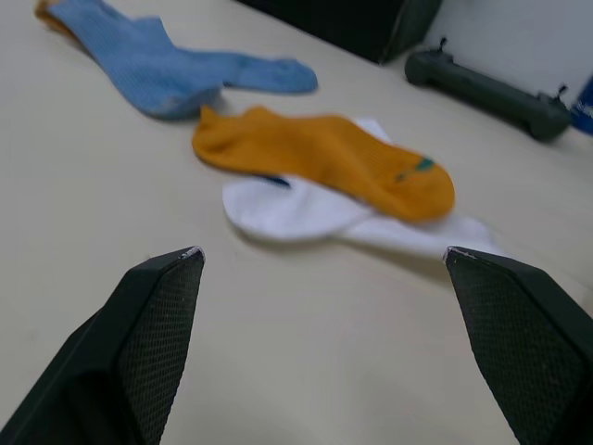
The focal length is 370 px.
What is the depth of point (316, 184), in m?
0.286
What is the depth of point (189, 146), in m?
0.287
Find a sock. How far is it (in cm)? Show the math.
Location: (326, 150)
Edge pixels: (201, 119), (453, 191)
Apparent span = √((453 − 201)² + (191 − 119)²) = 262 px
Actual span ≈ 20.5 cm
Depth = focal length × actual span / apparent span = 370 × 20.5 / 262 = 29.0 cm
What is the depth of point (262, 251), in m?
0.226
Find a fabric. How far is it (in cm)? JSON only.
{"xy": [168, 81], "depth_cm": 34.5}
